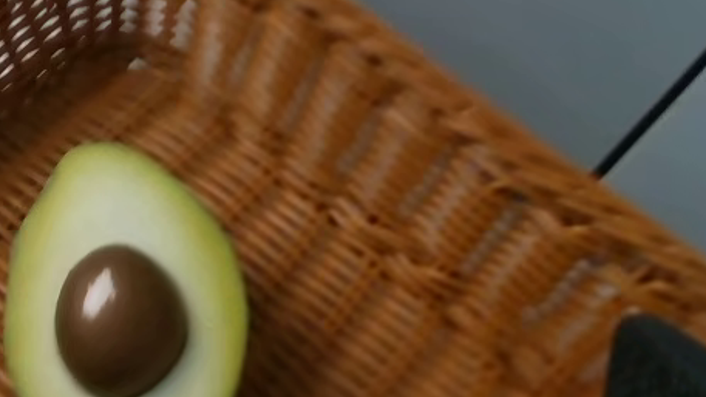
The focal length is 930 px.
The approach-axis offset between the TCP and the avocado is 9 centimeters.
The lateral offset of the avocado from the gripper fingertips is 3 centimeters left.
